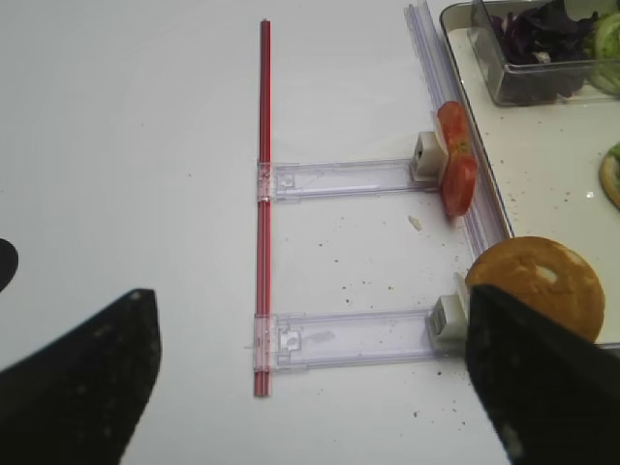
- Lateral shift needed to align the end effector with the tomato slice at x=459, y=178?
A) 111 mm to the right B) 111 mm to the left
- A) 111 mm to the right
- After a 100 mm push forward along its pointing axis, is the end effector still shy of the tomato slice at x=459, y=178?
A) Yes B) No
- A) Yes
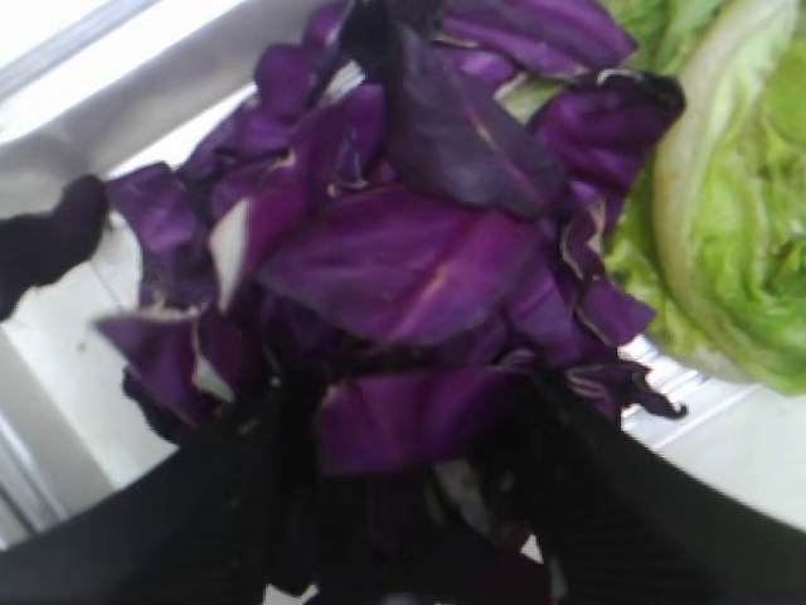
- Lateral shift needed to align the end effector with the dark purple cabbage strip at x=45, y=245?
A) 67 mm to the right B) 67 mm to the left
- B) 67 mm to the left
